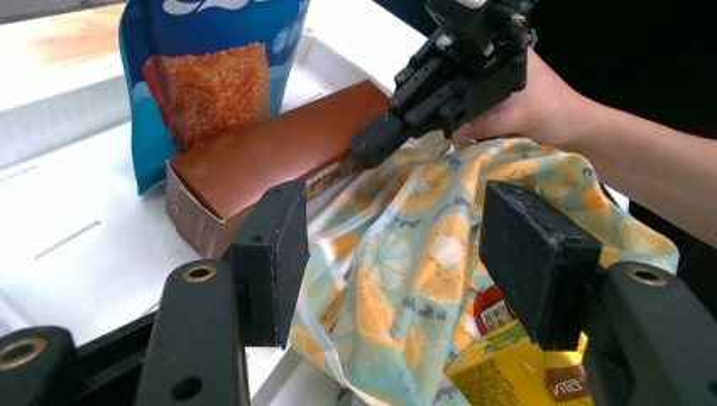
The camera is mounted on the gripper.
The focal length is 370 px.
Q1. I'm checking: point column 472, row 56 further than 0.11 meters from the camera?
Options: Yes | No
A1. Yes

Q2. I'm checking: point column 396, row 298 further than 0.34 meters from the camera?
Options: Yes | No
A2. No

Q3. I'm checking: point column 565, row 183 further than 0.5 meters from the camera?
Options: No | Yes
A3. No

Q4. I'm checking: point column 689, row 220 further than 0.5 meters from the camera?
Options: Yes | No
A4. No

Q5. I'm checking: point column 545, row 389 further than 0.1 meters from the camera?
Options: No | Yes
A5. Yes

